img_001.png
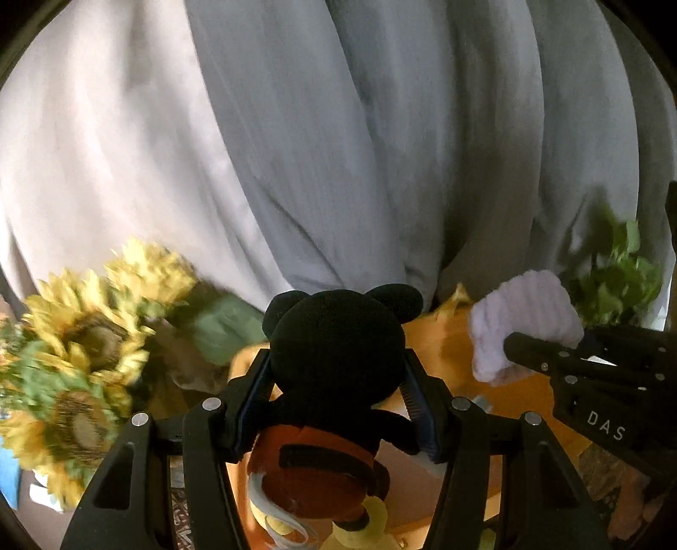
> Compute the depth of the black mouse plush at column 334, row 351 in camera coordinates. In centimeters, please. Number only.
9.8
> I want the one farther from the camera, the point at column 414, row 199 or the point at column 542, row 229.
point at column 542, row 229
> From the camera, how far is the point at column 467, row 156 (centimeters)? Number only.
21.6
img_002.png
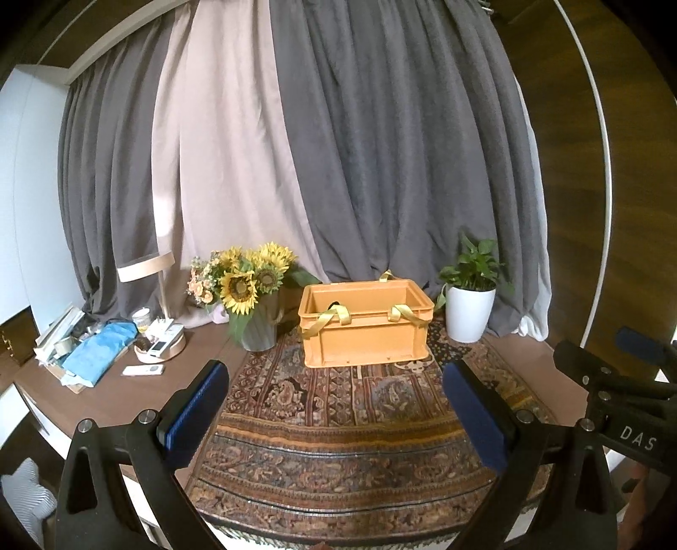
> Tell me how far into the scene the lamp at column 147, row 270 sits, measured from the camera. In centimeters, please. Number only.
53.5
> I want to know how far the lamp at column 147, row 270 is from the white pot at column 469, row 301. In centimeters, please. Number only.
81.5
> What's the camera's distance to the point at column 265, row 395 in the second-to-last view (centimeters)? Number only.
9.4
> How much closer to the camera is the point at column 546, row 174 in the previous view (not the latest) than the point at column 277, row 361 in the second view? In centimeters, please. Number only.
38.6
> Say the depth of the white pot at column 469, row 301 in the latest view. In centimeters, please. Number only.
58.3
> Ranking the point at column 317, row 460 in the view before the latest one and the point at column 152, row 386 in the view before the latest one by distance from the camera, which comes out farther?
point at column 152, row 386 in the view before the latest one
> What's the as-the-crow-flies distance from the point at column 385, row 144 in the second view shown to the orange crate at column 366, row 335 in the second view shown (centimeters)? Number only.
52.1
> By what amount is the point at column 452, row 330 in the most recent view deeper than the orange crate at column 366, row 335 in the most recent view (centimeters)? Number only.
9.1
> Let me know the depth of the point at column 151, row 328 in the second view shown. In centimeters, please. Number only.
67.7
